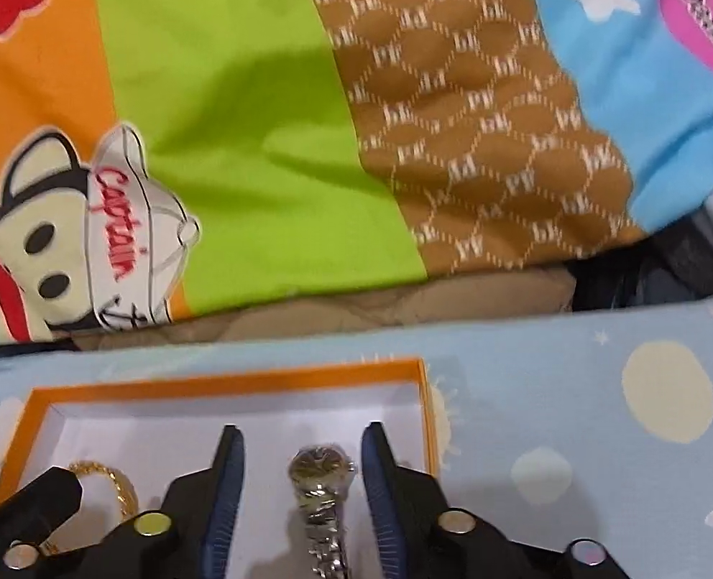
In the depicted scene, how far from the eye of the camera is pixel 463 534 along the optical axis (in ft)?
0.223

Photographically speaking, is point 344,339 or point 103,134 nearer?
point 344,339

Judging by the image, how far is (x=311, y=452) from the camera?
174 mm

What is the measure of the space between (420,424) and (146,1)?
0.310 metres

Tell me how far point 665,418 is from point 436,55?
0.752ft

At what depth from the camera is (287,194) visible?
0.284 meters

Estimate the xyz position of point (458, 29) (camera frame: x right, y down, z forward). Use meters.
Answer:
(0.067, -0.161, 0.237)

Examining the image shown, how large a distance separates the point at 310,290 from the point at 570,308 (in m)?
0.175

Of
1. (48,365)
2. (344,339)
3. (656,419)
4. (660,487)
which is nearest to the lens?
(660,487)

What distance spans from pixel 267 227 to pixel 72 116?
16.6 centimetres

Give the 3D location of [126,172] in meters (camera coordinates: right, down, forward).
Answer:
(-0.154, -0.084, 0.270)

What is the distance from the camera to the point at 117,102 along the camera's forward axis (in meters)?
0.252

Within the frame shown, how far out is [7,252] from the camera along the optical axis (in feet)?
0.829

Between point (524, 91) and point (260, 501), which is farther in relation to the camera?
point (524, 91)

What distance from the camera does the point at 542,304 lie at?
27.2 cm

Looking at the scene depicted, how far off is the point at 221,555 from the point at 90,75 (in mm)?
311

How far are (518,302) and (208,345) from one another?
0.191 m

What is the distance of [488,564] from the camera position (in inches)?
2.36

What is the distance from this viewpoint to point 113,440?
0.194m

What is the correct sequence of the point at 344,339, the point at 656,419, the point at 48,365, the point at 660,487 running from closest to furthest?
the point at 660,487 < the point at 656,419 < the point at 344,339 < the point at 48,365

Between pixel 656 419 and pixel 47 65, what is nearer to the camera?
pixel 656 419

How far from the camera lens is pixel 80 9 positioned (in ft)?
0.756

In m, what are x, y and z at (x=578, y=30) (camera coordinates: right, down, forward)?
(0.155, -0.178, 0.239)
